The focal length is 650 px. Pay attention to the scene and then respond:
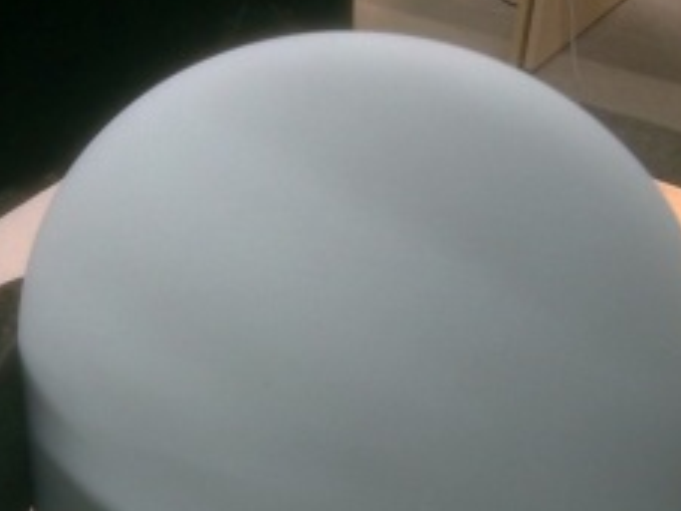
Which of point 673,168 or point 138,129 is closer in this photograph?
point 138,129

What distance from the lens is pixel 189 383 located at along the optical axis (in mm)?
65

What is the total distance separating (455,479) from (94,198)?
0.049m

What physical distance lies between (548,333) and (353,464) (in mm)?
23

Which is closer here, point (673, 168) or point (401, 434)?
point (401, 434)

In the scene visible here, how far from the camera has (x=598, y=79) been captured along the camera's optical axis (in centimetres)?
175.2

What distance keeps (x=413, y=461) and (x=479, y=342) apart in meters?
0.013

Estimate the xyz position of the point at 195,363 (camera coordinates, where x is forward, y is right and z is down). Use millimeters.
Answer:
(65, -15, 11)

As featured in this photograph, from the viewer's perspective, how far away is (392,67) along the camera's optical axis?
2.90 inches

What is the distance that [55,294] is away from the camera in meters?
0.071

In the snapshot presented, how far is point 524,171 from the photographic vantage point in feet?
0.231

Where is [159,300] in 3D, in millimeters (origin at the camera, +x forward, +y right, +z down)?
(66, -19, 5)

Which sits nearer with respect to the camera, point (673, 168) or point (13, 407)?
point (13, 407)

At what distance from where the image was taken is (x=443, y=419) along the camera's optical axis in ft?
0.215

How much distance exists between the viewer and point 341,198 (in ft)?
0.221

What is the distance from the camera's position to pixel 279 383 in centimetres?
6.4

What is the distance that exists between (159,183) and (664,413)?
0.192 feet

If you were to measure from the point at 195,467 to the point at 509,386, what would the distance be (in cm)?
3.2

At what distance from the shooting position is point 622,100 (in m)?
1.673

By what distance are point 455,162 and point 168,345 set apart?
3.5 cm

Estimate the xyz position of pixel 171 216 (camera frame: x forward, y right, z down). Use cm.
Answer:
(6.8, -1.8, -0.4)
